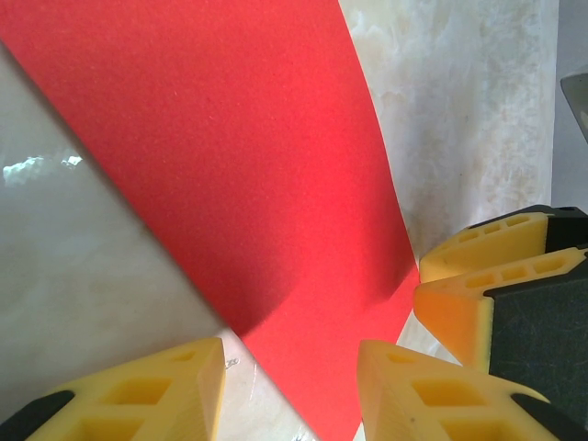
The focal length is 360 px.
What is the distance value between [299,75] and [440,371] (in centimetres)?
8.8

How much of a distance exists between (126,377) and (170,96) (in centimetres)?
6.0

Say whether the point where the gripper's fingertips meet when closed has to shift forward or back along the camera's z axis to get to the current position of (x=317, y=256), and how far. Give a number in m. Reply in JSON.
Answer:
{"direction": "forward", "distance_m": 0.031}

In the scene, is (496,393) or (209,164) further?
(209,164)

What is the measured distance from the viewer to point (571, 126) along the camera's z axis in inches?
18.74

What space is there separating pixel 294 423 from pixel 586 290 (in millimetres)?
99

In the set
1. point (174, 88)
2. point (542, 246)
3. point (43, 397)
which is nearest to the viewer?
point (43, 397)

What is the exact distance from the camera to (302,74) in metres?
0.111

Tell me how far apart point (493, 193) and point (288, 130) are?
0.227 metres

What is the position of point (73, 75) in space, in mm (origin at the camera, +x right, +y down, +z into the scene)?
(-40, -28, 67)

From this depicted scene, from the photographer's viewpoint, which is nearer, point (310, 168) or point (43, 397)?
point (43, 397)

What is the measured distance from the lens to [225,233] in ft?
0.316

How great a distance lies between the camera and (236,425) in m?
0.107

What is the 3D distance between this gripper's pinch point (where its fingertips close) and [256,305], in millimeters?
20

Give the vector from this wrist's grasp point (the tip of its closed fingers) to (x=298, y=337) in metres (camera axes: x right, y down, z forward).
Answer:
(0.003, 0.004, 0.029)

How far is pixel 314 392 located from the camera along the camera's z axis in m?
0.133

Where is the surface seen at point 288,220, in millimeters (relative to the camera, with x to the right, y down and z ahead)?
(0, -1, 112)

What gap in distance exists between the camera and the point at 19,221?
0.064 metres

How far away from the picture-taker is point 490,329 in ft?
0.364

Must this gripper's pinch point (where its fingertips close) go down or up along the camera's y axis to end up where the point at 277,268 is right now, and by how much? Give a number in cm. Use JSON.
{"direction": "up", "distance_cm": 2.0}

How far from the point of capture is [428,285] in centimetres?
13.5

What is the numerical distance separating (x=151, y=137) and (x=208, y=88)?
1.9cm

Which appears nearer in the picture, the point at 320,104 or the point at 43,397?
the point at 43,397

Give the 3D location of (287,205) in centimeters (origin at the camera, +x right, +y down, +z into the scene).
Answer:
(0.0, -0.6, 11.2)

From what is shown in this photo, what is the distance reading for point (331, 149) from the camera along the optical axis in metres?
0.124

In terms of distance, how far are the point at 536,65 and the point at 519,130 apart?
7.4cm

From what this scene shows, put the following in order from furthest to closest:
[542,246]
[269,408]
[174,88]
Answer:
[542,246] → [269,408] → [174,88]
